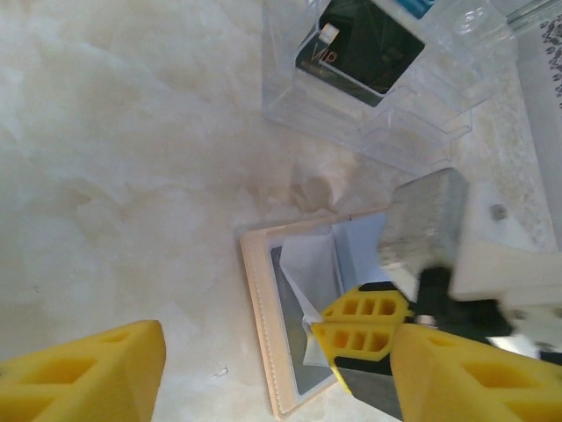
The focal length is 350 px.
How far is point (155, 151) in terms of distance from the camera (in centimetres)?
17.7

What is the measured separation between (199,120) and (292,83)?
8.9 cm

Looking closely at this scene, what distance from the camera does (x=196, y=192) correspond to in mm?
187

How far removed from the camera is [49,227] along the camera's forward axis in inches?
5.58

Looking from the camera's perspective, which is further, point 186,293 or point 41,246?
point 186,293

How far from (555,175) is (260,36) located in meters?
0.70

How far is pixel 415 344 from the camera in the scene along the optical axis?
0.263 feet

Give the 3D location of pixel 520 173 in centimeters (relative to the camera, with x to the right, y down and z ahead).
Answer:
(39.2, -6.4, 54.7)

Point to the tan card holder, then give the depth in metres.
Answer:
(263,316), 0.198 metres

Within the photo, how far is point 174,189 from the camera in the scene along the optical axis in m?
0.18

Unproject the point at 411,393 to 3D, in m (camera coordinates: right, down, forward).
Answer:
(0.033, 0.043, 0.083)

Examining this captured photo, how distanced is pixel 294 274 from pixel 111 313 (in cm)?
10.8

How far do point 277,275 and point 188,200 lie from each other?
0.231 feet

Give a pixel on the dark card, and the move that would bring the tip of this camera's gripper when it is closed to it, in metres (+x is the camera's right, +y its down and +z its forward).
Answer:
(360,44), offset (0.054, -0.142, 0.126)

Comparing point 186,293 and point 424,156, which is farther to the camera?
point 424,156

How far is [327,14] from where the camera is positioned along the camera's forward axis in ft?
0.65

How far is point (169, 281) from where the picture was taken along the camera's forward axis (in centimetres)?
16.9

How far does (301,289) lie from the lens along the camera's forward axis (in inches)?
8.63
